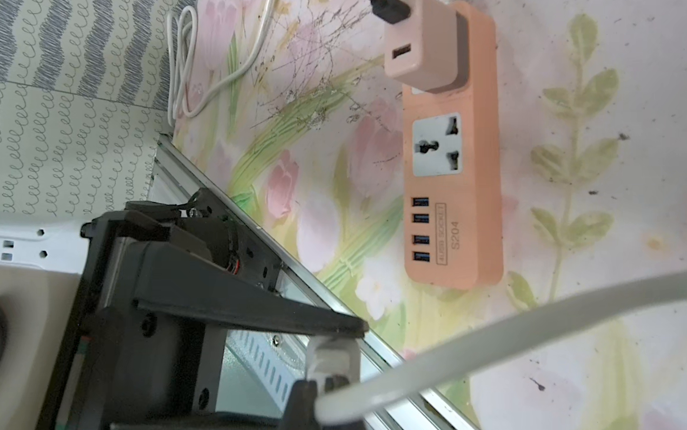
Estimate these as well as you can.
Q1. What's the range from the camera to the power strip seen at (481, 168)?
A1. 23 centimetres

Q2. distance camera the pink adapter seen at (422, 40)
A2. 20 centimetres

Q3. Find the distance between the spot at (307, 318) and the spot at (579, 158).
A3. 17 centimetres

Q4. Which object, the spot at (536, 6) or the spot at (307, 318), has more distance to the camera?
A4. The spot at (536, 6)

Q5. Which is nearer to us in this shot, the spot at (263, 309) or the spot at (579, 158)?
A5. The spot at (263, 309)

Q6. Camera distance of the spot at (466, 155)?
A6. 23 centimetres

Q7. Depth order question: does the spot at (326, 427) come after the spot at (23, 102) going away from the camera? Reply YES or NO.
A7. NO

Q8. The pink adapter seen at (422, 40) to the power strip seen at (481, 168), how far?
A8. 8 centimetres

